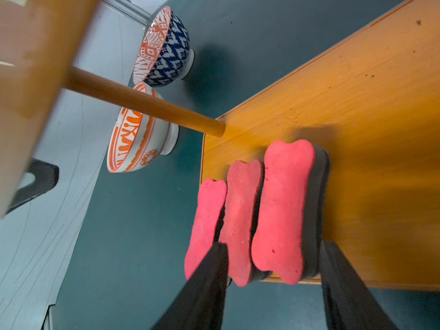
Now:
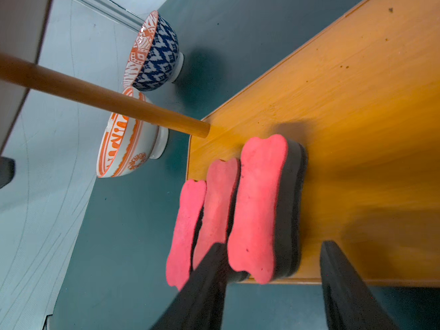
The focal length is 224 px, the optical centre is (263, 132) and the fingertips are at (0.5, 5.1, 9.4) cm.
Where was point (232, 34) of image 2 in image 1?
[245, 34]
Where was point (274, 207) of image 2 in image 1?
[302, 211]
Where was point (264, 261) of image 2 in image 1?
[292, 262]
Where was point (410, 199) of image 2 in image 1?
[437, 209]
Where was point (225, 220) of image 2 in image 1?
[249, 221]
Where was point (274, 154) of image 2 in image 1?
[300, 159]
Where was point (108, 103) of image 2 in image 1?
[124, 100]
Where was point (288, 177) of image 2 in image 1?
[314, 182]
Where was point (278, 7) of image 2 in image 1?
[296, 11]
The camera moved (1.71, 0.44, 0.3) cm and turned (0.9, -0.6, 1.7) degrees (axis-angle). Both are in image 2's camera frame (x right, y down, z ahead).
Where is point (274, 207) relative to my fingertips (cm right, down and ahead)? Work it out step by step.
Match in image 1: (302, 211)
Lens distortion: small
Without the rotation = (302, 211) rotated by (-0.9, 0.6, -1.7) degrees = (307, 214)
Parallax in x = 307 - 274 = 33 px
Pixels from centre = 307 - 263 = 44 px
Depth = (focal length * move right - pixels from centre * move ahead) / parallax = (224 * 1.71 - 44 * 0.3) / 33 = (383.04 - 13.2) / 33 = 369.84 / 33 = 11.2 cm
Right of the camera: about 0.6 cm
Down from the camera: about 3.5 cm
Offset = (right, down, depth) - fingertips = (0.6, 3.5, 11.2) - (0.5, 5.1, 9.4) = (0.1, -1.6, 1.8) cm
Between the fingers? no
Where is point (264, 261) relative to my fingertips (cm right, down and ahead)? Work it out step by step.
Match in image 1: (292, 262)
Lens distortion: small
Without the rotation = (292, 262) rotated by (-0.9, 0.6, -1.7) degrees = (299, 266)
Parallax in x = 299 - 264 = 35 px
Pixels from centre = 299 - 263 = 36 px
Depth = (focal length * move right - pixels from centre * move ahead) / parallax = (224 * 1.71 - 36 * 0.3) / 35 = (383.04 - 10.8) / 35 = 372.24 / 35 = 10.6 cm
Right of the camera: about 0.1 cm
Down from the camera: about 5.7 cm
Offset = (right, down, depth) - fingertips = (0.1, 5.7, 10.6) - (0.5, 5.1, 9.4) = (-0.4, 0.6, 1.2) cm
Between the fingers? maybe
